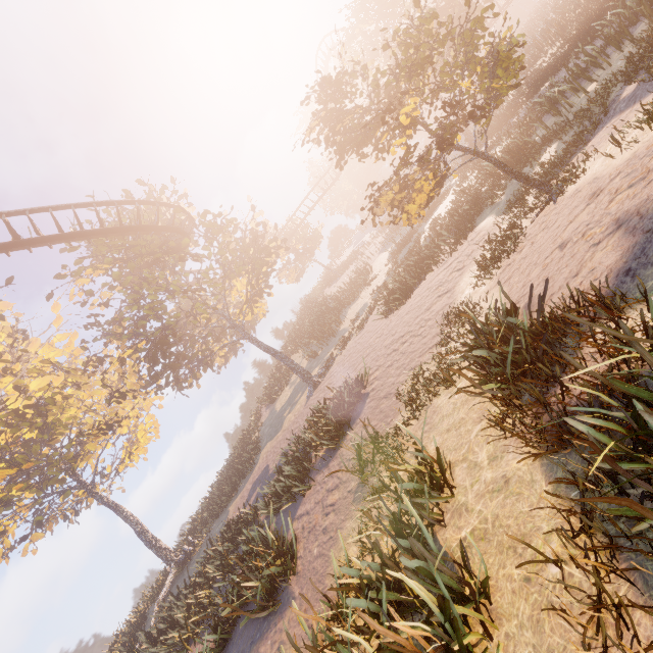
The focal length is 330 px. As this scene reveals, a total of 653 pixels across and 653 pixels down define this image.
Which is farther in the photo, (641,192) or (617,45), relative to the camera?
(617,45)

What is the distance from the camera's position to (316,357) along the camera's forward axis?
29.9m

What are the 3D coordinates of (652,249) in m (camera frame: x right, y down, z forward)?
(4.46, -1.05, 4.46)

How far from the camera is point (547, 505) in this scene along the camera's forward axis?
3570 mm

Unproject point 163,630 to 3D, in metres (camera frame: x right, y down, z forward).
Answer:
(-7.38, 13.77, 14.81)

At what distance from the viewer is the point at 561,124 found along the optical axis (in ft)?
41.1

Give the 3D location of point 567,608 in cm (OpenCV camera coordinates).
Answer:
(198, 232, 268)

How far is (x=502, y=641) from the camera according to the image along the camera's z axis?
3.13 meters

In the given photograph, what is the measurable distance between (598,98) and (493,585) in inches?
537

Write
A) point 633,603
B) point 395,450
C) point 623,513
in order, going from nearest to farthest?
point 633,603, point 623,513, point 395,450

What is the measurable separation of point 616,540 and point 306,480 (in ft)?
33.9

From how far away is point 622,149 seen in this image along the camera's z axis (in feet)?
23.8

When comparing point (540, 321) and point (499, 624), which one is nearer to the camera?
point (499, 624)

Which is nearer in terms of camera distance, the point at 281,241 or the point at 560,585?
the point at 560,585

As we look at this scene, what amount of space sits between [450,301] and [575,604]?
32.8 ft

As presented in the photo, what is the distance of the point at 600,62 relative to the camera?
13.1 m

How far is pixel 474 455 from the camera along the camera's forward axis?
213 inches

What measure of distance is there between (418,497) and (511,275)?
21.0 feet

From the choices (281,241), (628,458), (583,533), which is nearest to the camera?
(583,533)

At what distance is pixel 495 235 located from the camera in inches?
456

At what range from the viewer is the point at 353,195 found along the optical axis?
73062 millimetres

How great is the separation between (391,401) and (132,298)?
20899 mm

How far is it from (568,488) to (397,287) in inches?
657
